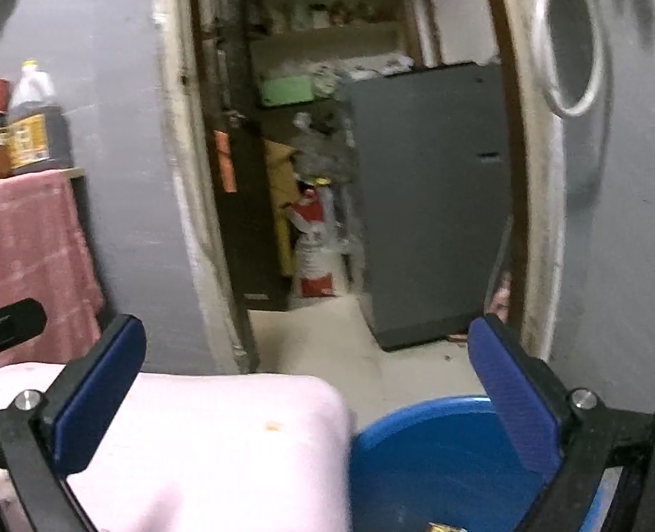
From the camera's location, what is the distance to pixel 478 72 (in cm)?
93.7

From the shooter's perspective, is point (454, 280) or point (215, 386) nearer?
point (215, 386)

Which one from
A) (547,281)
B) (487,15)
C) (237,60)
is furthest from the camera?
(237,60)

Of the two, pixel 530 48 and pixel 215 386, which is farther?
pixel 530 48

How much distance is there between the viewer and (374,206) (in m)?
1.04

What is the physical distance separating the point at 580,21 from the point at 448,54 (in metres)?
1.05

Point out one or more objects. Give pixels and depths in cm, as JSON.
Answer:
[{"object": "blue basin", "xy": [422, 441], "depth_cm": 41.3}, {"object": "pink tabletop", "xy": [217, 466], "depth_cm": 24.6}]

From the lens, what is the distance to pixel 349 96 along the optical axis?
93.9 cm

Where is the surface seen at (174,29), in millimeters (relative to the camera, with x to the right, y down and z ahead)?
(-289, -443, 564)

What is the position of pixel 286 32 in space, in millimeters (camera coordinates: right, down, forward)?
(-199, -1185, 1645)

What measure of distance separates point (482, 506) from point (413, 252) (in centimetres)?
77.7

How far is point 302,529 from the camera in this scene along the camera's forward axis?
19.1cm

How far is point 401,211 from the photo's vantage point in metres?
1.05

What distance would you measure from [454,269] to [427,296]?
0.12m

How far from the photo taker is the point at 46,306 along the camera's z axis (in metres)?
0.50

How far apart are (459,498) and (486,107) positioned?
3.268 ft

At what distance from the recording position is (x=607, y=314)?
0.65 m

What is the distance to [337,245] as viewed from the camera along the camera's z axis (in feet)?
5.49
